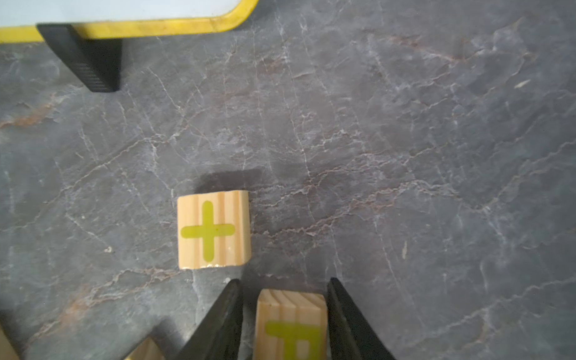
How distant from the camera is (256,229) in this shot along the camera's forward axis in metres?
0.10

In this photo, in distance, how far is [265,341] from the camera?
8.5cm

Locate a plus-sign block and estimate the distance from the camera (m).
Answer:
(213, 229), 0.091 m

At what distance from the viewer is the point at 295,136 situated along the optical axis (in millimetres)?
108

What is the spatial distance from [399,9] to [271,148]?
10.0 cm

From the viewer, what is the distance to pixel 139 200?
4.23 inches

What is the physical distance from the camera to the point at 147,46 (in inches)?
4.51

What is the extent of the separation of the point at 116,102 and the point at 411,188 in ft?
0.53

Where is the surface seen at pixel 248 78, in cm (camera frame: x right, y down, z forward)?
(-2.1, -5.1, 11.2)

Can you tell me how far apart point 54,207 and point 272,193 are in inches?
4.53

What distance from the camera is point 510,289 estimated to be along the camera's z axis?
0.327ft

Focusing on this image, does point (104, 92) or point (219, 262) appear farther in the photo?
point (104, 92)

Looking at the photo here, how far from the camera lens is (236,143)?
0.11 metres

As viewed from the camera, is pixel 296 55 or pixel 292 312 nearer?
pixel 292 312

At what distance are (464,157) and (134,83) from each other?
17.7 cm

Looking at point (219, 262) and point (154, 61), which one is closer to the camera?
point (219, 262)

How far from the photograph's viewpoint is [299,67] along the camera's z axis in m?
0.11

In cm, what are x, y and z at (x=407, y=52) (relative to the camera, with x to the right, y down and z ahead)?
(6.3, -6.3, 11.1)
